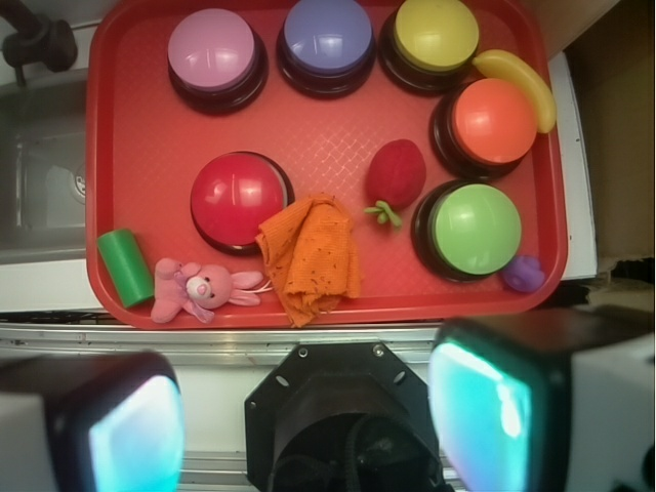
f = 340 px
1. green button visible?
Yes.
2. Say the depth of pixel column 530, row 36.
Approximately 27.7 centimetres.
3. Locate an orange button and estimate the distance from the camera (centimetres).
column 496, row 122, 25.6 centimetres
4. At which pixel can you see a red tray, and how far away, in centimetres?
column 133, row 155, 28.7 centimetres
